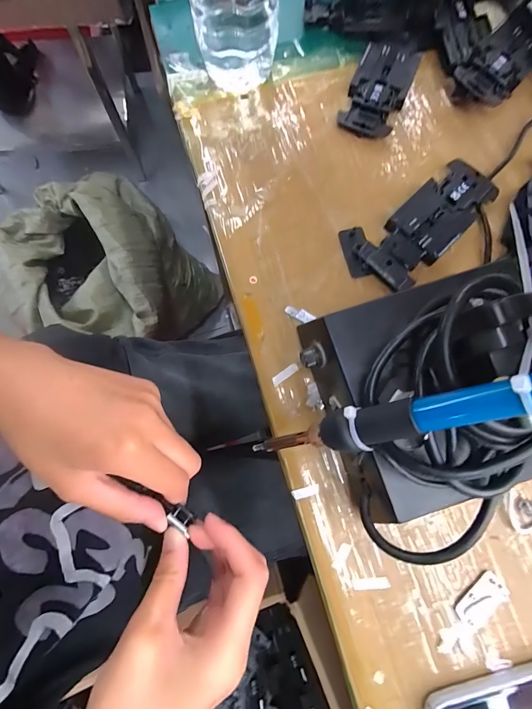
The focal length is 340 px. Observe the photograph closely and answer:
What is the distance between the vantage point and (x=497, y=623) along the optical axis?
21.3 cm

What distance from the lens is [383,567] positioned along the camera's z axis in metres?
0.220

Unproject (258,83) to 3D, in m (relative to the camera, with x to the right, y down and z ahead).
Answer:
(-0.006, -0.236, 0.296)

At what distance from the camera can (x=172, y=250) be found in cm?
82.1

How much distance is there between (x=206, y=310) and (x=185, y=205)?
0.387 metres

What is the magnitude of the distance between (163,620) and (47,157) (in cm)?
135.6

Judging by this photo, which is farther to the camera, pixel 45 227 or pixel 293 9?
pixel 45 227

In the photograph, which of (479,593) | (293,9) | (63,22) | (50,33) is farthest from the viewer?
(50,33)

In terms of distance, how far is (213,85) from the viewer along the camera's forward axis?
0.295 metres

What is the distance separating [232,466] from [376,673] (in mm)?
283

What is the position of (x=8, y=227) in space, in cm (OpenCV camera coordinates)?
(-55.6, -27.5, 73.4)

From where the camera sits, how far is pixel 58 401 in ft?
0.573

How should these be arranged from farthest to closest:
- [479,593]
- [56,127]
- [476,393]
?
[56,127]
[479,593]
[476,393]

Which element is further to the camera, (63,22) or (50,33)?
(50,33)

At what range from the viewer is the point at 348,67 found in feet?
0.985

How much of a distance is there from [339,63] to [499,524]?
391mm

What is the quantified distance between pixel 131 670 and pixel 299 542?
0.907 ft

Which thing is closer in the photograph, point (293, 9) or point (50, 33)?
point (293, 9)

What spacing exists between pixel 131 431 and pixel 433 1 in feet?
1.369

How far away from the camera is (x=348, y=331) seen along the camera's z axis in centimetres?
20.4

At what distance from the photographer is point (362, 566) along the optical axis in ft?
0.724

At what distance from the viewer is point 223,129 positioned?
0.944 ft

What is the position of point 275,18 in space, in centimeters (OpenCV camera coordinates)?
(0.7, -25.5, 25.8)
